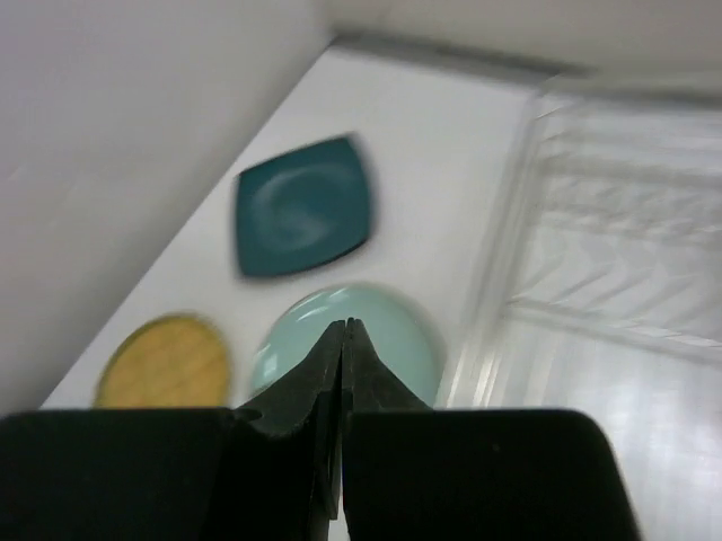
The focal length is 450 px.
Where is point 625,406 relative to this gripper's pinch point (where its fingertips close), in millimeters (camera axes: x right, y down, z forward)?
(220, 90, 213)

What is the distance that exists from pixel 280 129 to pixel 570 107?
15.06 inches

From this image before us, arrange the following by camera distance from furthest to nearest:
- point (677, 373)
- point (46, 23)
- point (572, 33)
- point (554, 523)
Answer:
point (572, 33), point (46, 23), point (677, 373), point (554, 523)

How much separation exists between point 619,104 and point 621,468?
0.39m

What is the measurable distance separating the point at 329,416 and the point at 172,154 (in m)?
0.61

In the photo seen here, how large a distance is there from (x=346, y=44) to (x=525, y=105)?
31.2 cm

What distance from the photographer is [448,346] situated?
42.7cm

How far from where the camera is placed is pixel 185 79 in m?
0.57

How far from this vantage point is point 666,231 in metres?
0.42

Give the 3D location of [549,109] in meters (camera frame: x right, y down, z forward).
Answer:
(0.219, -0.192, 0.519)

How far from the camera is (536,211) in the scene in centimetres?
46.5

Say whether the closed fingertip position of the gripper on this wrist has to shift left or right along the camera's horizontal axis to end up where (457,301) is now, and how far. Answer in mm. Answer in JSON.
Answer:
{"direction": "right", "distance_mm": 99}

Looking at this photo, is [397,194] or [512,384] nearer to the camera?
[512,384]

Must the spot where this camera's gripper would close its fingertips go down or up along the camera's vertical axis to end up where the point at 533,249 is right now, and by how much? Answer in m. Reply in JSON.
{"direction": "up", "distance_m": 0.043}

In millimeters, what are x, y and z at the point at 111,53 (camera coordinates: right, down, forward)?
(-283, -247, 495)

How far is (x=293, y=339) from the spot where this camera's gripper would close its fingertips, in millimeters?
338

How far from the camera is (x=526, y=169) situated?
0.49 meters

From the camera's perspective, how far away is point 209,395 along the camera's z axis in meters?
0.48

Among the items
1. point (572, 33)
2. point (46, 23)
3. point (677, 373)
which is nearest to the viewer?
point (677, 373)

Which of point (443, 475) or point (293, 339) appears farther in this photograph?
point (293, 339)

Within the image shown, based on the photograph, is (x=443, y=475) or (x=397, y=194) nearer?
(x=443, y=475)

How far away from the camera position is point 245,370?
483mm

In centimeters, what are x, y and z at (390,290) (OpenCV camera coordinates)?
(2.9, 1.7, 47.3)

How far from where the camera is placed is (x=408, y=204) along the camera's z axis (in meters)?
0.52

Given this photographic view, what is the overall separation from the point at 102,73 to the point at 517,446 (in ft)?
1.98

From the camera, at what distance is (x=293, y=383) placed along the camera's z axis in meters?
0.09

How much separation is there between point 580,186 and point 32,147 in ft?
1.92
